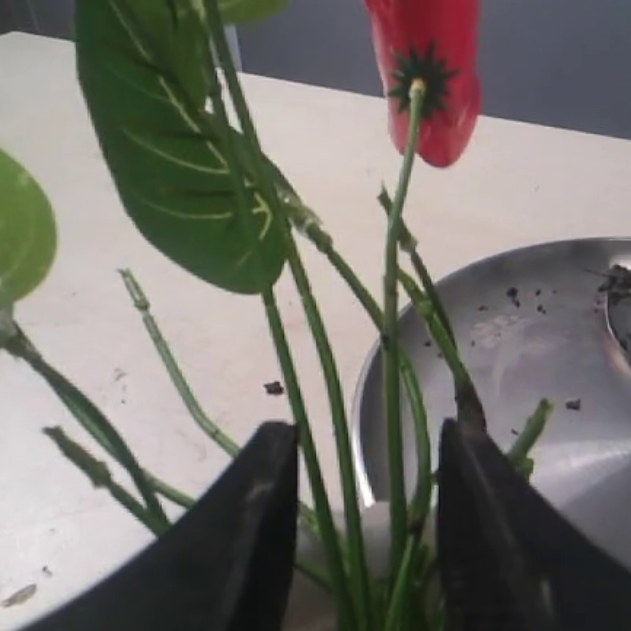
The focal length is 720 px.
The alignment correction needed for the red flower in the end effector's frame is 0.7 inches to the right and 2.9 inches up.
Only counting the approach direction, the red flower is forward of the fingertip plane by 5.4 inches.
